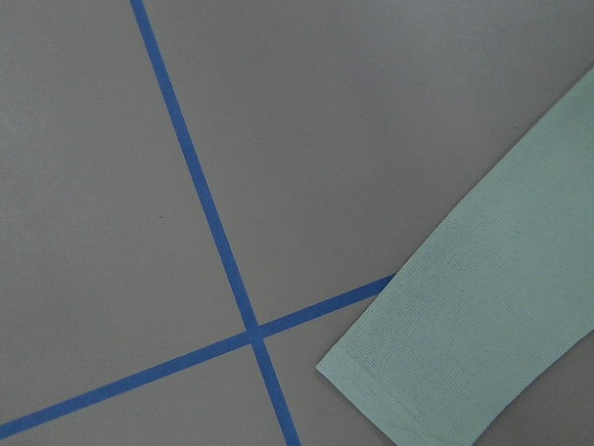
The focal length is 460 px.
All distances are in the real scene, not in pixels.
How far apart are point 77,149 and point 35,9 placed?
132mm

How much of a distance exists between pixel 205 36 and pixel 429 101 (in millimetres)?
193

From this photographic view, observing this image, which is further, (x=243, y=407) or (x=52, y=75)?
(x=52, y=75)

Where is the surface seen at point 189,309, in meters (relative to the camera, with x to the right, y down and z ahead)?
(-0.083, 0.067, 0.351)

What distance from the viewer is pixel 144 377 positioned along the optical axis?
1.129 feet

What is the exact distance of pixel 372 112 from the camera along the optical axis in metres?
0.372

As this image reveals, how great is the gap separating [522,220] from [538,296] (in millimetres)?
60

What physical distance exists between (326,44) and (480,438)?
1.091 feet

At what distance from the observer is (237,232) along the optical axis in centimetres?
35.9

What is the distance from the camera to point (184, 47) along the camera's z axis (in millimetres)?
382

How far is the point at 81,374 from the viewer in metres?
0.345

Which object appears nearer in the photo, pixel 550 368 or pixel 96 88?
pixel 550 368

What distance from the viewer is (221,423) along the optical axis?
1.112ft

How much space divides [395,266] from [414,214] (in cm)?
4.4

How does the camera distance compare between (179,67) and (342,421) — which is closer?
(342,421)

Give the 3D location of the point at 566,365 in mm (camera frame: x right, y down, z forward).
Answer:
(203, 108, 341)

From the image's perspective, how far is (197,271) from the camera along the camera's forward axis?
1.165 feet

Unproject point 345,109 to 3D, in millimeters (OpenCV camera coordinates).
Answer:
(40, -93, 373)

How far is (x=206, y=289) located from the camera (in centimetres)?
35.3

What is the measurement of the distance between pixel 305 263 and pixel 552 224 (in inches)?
7.73

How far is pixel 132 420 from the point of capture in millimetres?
340
